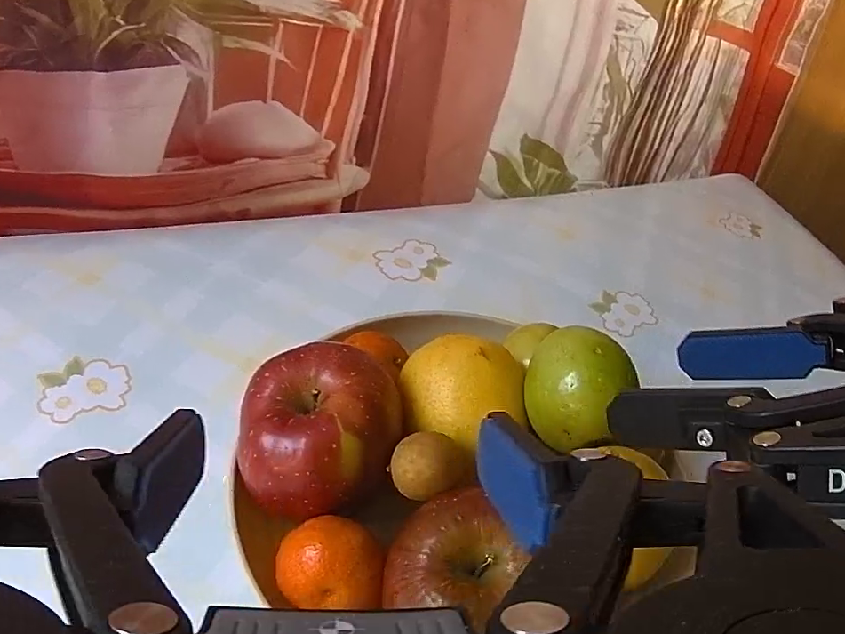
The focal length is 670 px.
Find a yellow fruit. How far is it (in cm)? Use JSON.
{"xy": [457, 381], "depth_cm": 24.6}
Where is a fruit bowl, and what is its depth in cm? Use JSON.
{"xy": [383, 509], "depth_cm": 23.4}
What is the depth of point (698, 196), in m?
0.519
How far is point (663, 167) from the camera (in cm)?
63.0
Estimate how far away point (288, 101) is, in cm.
47.1
